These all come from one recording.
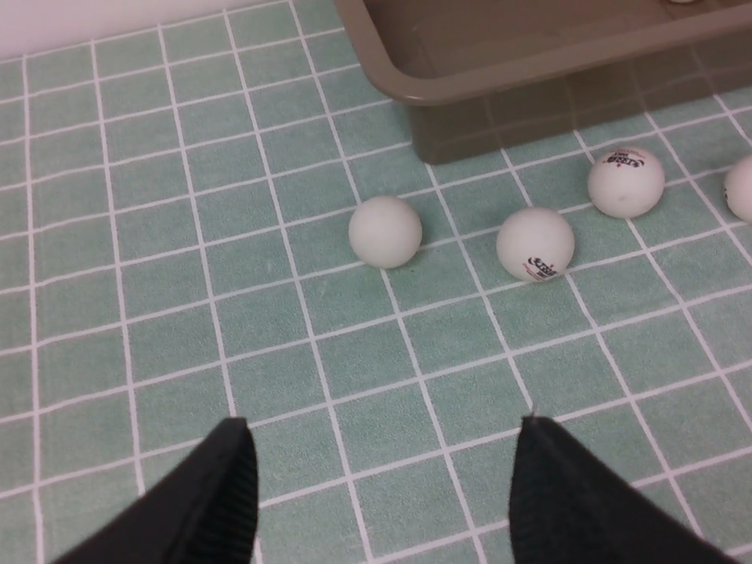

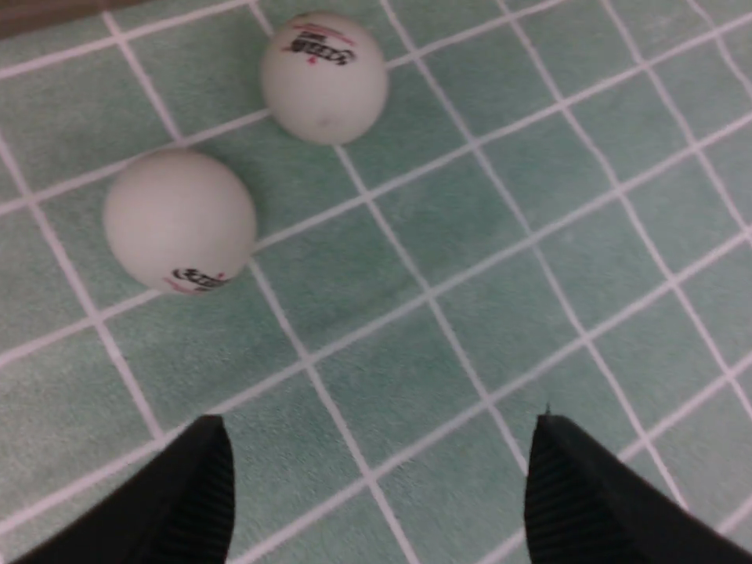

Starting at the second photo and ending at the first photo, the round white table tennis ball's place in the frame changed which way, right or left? right
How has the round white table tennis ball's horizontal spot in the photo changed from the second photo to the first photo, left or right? right
